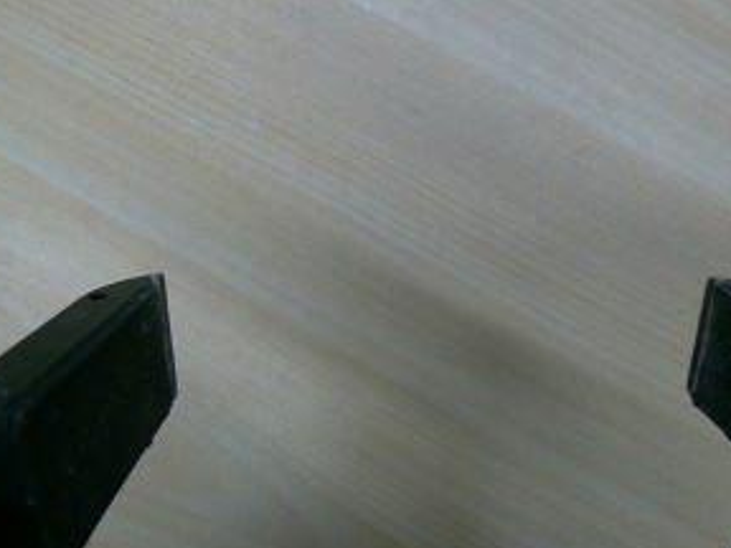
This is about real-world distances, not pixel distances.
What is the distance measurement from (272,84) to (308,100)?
1.0cm

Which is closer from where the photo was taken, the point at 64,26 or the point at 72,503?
the point at 72,503

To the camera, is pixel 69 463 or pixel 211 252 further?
pixel 211 252

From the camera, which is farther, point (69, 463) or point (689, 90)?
point (689, 90)

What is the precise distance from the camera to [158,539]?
0.475ft

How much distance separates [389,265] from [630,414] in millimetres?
71

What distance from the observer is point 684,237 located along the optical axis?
0.136 meters

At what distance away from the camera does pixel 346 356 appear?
0.142m

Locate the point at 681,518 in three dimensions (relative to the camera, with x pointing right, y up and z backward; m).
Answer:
(0.078, -0.061, -0.135)

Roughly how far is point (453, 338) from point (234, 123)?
80mm

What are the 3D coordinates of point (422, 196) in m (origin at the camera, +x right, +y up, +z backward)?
(0.015, 0.020, -0.142)

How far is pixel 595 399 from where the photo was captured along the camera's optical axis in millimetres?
137

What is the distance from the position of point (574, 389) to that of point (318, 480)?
0.226 feet

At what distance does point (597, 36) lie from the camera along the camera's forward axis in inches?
5.46

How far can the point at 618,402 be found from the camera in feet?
0.448

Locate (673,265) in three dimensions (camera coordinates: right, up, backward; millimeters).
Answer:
(78, 2, -136)

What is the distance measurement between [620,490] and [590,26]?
118 millimetres

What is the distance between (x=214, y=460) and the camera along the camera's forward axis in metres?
0.144

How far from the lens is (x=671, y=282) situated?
5.36 inches

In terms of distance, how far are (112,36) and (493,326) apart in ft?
0.420

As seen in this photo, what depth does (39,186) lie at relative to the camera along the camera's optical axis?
0.150m
